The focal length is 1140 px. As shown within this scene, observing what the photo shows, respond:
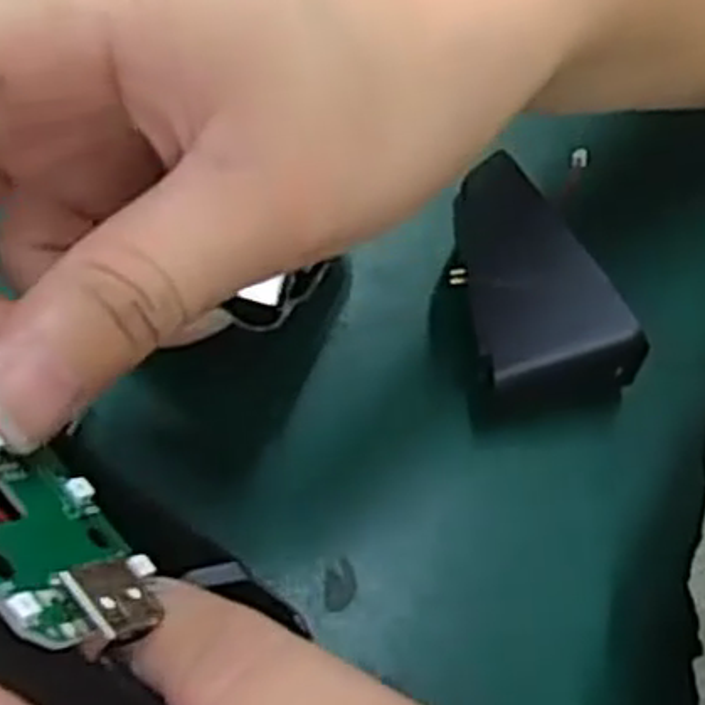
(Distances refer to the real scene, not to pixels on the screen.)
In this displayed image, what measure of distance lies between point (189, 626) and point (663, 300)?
0.22 m

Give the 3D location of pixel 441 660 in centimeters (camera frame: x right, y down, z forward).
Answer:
(2.4, 8.3, 30.8)

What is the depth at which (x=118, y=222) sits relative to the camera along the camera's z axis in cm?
17.1

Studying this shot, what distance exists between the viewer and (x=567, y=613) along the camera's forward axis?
1.033ft

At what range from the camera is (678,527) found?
322 millimetres

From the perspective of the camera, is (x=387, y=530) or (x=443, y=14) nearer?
(x=443, y=14)

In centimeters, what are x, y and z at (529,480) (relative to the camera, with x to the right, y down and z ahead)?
(5.0, 3.6, 32.5)

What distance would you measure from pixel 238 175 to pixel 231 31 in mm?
21

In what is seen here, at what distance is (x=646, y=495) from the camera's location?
1.065ft

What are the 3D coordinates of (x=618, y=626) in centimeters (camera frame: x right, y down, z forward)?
(7.3, 7.5, 31.4)

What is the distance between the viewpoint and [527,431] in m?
0.33

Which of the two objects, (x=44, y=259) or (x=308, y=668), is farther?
(x=44, y=259)

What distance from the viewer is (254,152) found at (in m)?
0.17

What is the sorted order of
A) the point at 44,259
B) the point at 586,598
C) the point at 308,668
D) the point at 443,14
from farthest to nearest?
the point at 586,598, the point at 44,259, the point at 443,14, the point at 308,668

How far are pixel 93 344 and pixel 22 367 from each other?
1.1 centimetres

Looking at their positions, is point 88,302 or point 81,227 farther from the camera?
point 81,227

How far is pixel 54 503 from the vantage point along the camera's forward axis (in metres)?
0.17

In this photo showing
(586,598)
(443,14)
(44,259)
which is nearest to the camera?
(443,14)

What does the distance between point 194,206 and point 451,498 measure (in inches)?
6.93

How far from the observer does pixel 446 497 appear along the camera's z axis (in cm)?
32.4

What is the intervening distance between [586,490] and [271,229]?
0.18 metres

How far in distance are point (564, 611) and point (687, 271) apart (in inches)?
4.21

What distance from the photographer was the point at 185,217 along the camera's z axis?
0.551 ft
